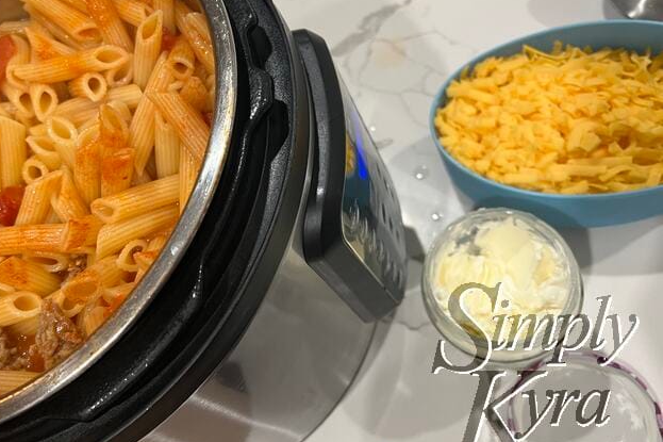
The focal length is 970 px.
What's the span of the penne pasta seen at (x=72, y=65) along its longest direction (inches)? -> 1.9in
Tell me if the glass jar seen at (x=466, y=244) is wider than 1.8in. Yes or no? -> yes
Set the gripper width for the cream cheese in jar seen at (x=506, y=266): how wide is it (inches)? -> 2.7in
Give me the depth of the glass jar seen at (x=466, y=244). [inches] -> 17.6in
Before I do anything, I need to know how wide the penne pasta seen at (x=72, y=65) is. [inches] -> 0.4in
